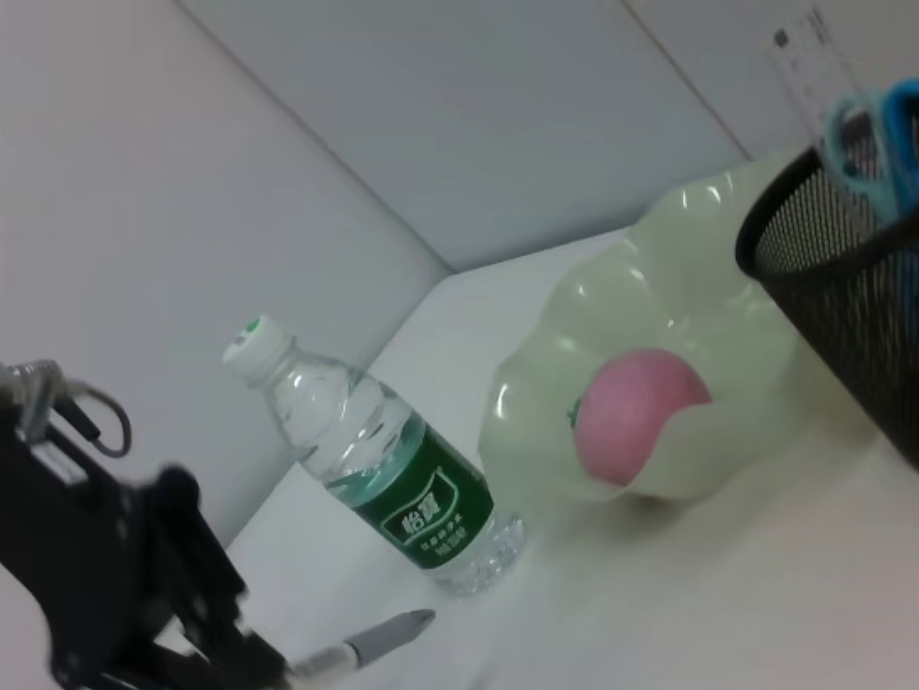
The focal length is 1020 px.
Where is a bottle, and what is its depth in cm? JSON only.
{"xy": [359, 438], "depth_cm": 49.2}
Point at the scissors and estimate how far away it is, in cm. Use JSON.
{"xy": [897, 192], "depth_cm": 33.6}
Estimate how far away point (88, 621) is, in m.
0.346
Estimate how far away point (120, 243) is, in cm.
86.8
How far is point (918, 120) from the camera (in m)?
0.338
